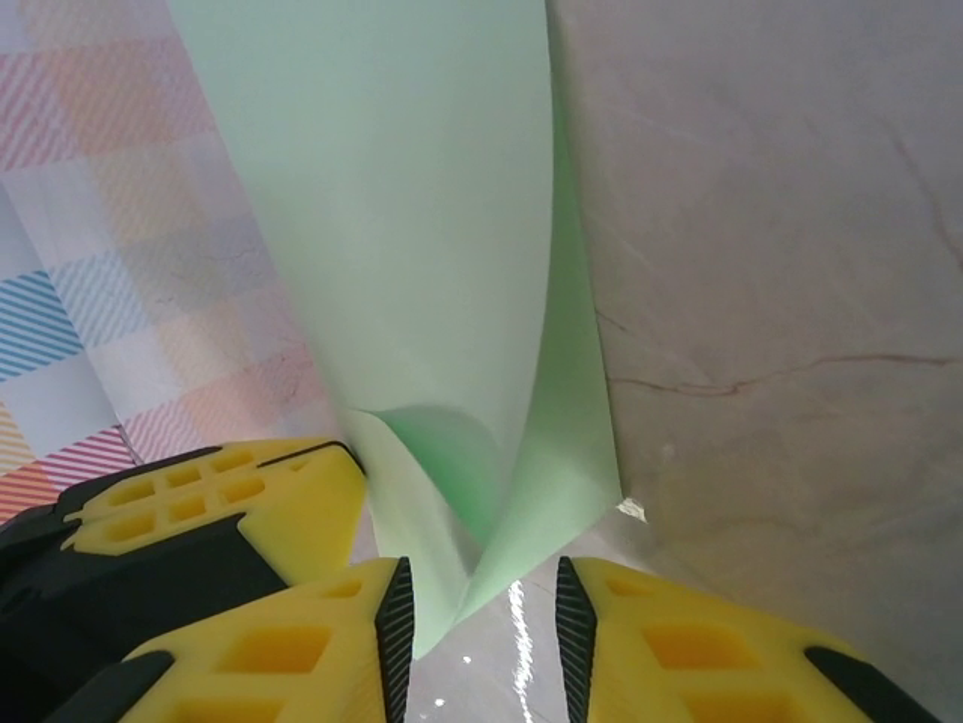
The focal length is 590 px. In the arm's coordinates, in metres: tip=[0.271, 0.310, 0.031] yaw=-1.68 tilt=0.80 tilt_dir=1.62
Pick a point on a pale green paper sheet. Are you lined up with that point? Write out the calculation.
Pale green paper sheet: at (385, 127)
Where the gripper would land if lowered vertically: (558, 523)
Offset right in the image ~ -0.041 m
Offset up in the image ~ 0.061 m
Image right, in the arm's axes = (cos(yaw), sin(yaw)) = (cos(-1.68), sin(-1.68)) = (-0.109, -0.994)
Image up, in the arm's axes = (-sin(yaw), cos(yaw)) = (0.994, -0.109)
Move = offset right * image right + offset up * image up = -0.041 * (-0.109, -0.994) + 0.061 * (0.994, -0.109) = (0.065, 0.034) m
Target = tip + move = (0.271, 0.310) + (0.065, 0.034) = (0.336, 0.344) m
Distance to move = sqrt(0.065**2 + 0.034**2) = 0.073 m
Lined up (within 0.02 m)? 0.073 >= 0.02, so no
